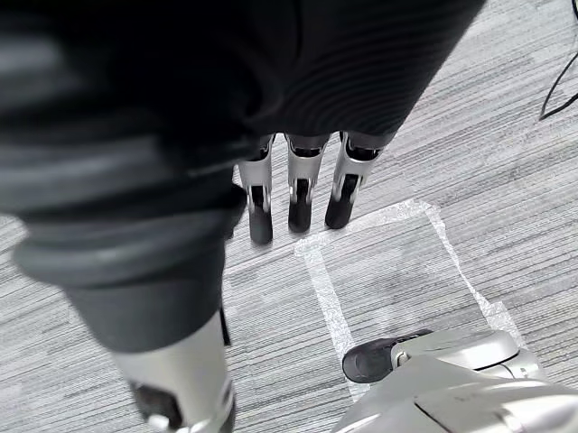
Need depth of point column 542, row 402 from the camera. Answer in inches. 6.0 in
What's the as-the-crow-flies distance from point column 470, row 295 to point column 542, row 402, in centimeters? 40.7 cm
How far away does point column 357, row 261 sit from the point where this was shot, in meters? 0.567 m
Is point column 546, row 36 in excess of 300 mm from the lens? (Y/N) Y
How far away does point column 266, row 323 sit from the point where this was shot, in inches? 23.1 in
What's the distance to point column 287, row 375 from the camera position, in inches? 21.8 in
